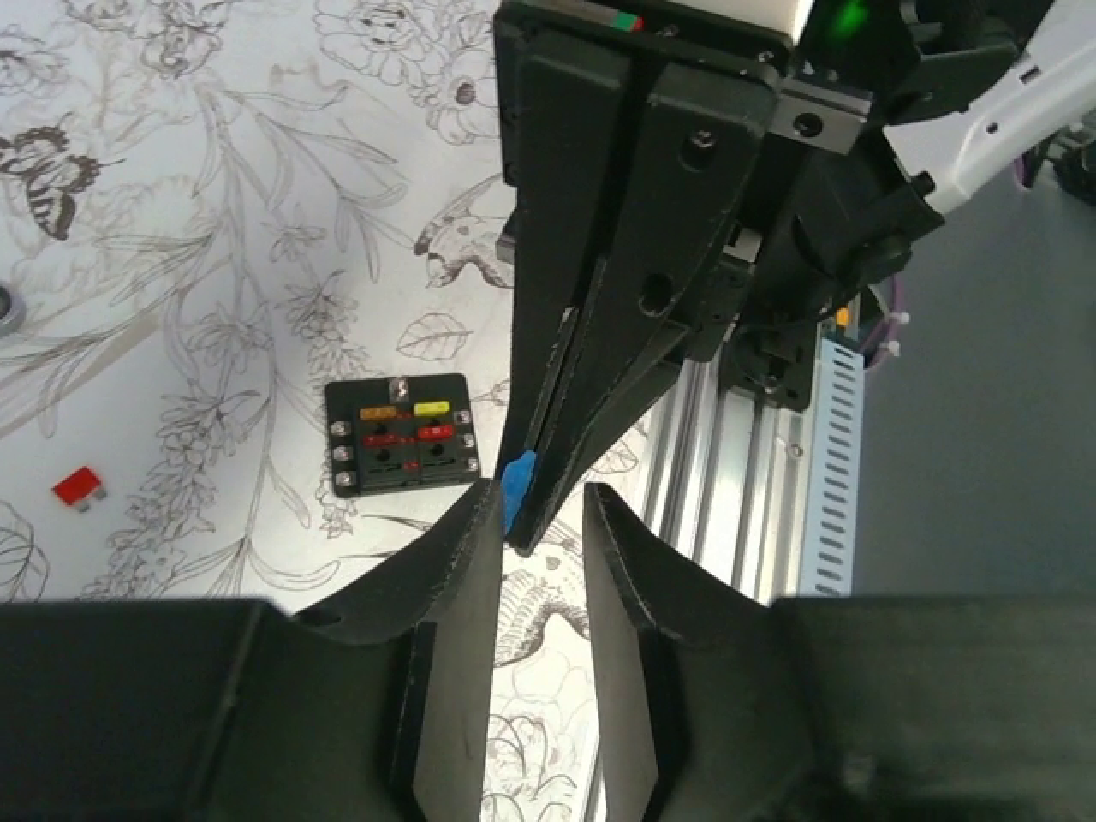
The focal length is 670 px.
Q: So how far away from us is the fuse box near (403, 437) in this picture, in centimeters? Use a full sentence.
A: The distance between the lens and the fuse box near (403, 437) is 38.2 cm.
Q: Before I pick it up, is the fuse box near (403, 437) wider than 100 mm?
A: no
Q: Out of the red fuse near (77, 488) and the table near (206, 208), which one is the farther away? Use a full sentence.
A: Between the red fuse near (77, 488) and the table near (206, 208), the object deeper in the scene is the table.
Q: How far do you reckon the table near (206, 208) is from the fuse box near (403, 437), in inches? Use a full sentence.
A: From the table near (206, 208) to the fuse box near (403, 437) it is 7.8 in.
